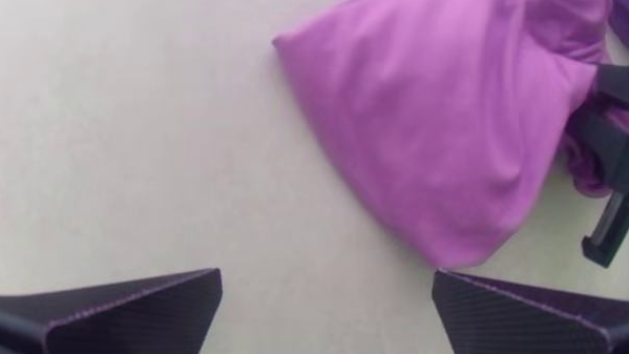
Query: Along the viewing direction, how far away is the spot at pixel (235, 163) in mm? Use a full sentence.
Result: The scene depth at the spot at pixel (235, 163) is 138 millimetres.
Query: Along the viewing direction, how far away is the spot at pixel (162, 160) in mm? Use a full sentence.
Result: The scene depth at the spot at pixel (162, 160) is 127 millimetres.
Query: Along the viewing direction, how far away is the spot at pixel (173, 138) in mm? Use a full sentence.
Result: The scene depth at the spot at pixel (173, 138) is 129 millimetres.
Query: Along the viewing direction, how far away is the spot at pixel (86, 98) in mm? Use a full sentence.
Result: The scene depth at the spot at pixel (86, 98) is 116 millimetres.
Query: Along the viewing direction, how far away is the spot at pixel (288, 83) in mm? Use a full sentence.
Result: The scene depth at the spot at pixel (288, 83) is 148 millimetres.
